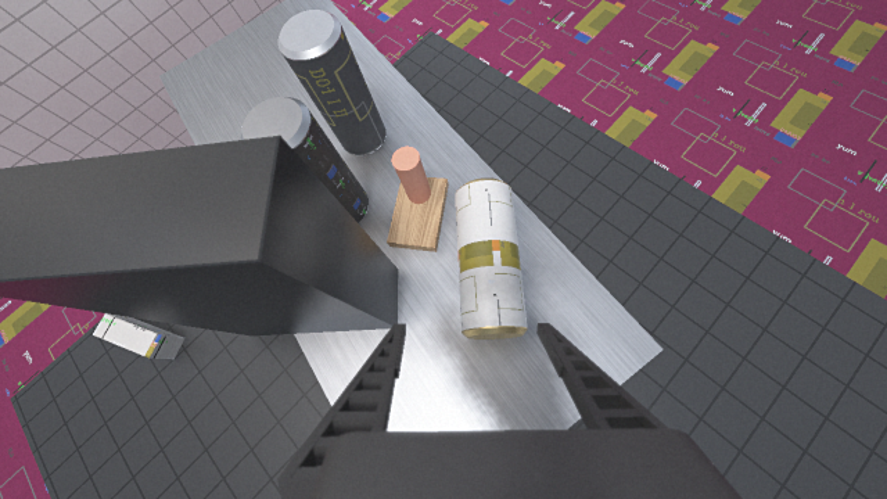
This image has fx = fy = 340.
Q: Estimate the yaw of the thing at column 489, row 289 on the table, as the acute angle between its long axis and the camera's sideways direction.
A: 88°
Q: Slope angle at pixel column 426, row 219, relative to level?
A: 0°
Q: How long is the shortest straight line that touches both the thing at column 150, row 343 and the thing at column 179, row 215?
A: 7.1 centimeters
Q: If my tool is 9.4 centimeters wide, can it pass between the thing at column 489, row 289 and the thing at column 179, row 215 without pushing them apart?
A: no
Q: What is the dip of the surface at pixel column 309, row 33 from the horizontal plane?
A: 0°
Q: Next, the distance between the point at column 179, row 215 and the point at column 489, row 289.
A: 19.5 centimeters
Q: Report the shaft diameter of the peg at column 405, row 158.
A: 2.4 centimeters
